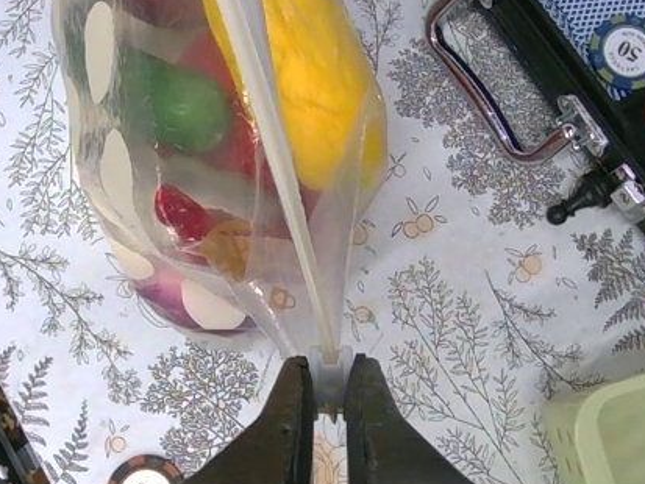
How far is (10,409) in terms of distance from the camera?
1.114ft

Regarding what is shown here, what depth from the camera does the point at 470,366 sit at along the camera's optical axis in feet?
1.132

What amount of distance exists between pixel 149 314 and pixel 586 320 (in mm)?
228

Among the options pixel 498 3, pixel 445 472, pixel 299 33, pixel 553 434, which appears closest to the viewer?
pixel 445 472

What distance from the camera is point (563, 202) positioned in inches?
13.98

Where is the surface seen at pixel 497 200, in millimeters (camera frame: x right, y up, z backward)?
(94, 22, -363)

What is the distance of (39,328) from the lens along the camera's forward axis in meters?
0.346

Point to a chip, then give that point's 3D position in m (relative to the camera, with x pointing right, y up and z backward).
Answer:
(627,50), at (0.157, 0.098, -0.350)

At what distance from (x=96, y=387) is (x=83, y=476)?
0.145 ft

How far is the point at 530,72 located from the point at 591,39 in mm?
33

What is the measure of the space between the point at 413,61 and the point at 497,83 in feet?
0.158

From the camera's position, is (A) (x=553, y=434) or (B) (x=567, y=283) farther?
(B) (x=567, y=283)

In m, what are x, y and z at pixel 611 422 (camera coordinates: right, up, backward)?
(0.150, -0.093, -0.340)

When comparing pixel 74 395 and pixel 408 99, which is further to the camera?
pixel 408 99

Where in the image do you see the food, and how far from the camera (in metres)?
(300,32), 0.241 metres

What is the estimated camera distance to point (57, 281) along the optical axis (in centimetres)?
35.1

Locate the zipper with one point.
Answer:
[272,130]

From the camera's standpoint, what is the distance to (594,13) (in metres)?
0.356

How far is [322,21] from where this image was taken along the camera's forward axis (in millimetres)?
249

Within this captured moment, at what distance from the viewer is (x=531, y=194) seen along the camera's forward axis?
0.364m
